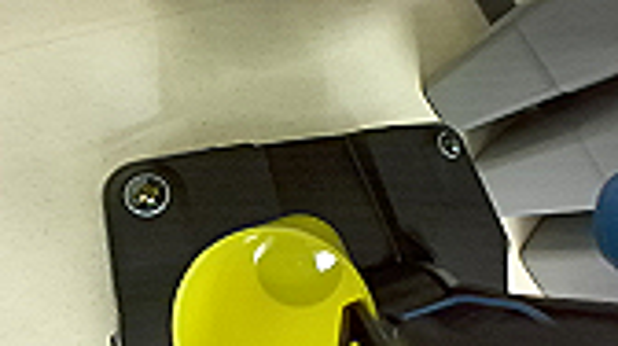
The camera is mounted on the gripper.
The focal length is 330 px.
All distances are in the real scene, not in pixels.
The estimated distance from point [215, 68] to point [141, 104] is 19.7 centimetres.
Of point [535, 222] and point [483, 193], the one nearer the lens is point [483, 193].
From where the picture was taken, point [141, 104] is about 74.7 centimetres away.
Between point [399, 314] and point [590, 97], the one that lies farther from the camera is point [590, 97].
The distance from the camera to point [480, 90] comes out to 91.6 centimetres.
